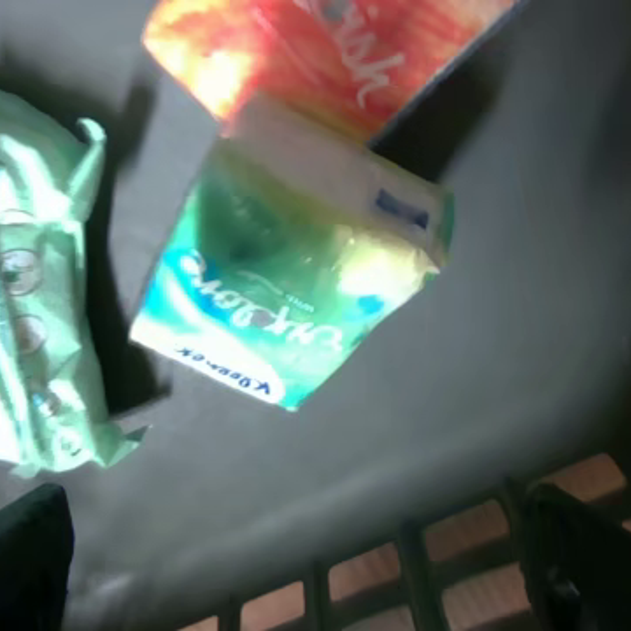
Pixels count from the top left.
**Question:** If the end effector should aim straight at the teal printed packet at (307, 246), what in-plane move is needed?
**Answer:** Right 0.4 cm, up 3.7 cm.

**Question:** Please tell me the depth of the teal printed packet at (307, 246) as seen from the camera.
**Answer:** 10.7 cm.

